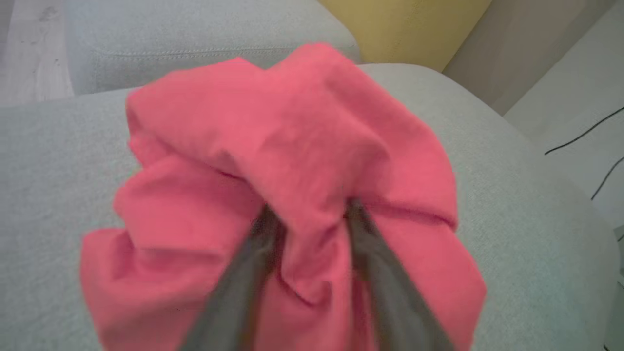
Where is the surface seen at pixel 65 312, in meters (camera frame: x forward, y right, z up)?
(0.116, -0.128, -0.066)

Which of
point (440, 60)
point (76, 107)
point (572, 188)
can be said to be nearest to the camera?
point (76, 107)

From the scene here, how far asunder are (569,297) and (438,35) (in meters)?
0.64

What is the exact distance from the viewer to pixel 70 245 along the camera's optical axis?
134 mm

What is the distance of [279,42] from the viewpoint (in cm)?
45.4

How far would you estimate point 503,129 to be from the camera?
16.63 inches

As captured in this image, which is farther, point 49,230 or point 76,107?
point 76,107

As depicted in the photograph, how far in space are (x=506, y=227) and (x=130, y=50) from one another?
541 millimetres

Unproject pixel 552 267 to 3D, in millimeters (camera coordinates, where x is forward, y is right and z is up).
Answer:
(251, 266, -90)

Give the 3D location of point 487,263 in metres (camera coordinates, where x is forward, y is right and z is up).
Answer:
(0.217, 0.164, -0.072)

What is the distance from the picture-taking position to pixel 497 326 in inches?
7.29

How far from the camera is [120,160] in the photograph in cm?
17.6

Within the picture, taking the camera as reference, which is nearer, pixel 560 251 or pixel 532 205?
pixel 560 251

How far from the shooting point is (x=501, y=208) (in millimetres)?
274

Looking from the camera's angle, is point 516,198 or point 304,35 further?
point 304,35

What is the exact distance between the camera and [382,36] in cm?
56.3

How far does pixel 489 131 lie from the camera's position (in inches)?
15.54

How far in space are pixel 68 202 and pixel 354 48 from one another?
2.038 ft

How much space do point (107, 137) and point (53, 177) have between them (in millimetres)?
48

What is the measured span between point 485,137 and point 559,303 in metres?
0.25

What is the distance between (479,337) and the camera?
0.572 feet

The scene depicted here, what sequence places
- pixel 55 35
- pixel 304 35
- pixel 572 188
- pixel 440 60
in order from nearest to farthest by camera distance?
pixel 572 188 → pixel 304 35 → pixel 440 60 → pixel 55 35

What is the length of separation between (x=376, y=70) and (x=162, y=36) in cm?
35.1
